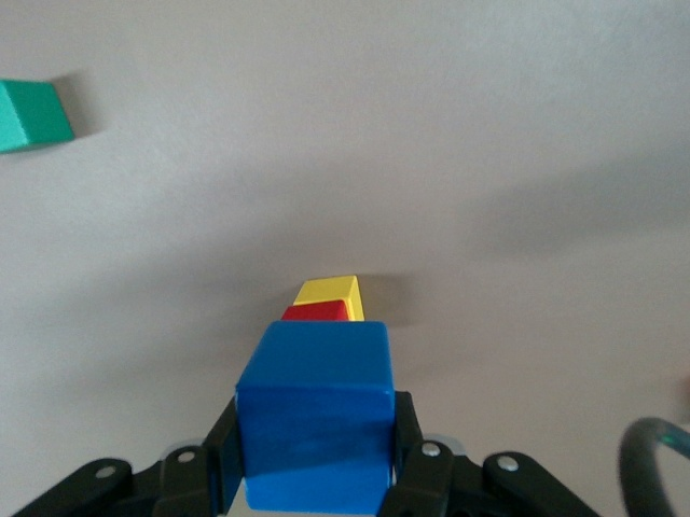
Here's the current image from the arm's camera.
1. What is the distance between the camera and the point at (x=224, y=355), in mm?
432 mm
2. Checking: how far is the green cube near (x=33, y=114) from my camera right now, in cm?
33.5 cm
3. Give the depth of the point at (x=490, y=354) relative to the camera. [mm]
392 mm
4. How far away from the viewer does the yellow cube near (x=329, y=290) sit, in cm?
35.9 cm
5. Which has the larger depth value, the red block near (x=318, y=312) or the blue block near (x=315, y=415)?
the red block
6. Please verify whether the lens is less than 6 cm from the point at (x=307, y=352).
no
